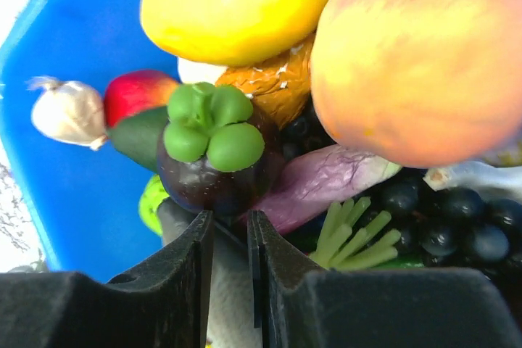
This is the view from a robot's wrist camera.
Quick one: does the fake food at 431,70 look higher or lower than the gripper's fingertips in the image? higher
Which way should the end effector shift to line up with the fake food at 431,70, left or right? right
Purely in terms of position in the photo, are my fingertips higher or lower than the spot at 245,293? higher
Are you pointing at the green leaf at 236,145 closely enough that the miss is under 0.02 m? no
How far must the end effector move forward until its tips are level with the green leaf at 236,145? 0.008 m
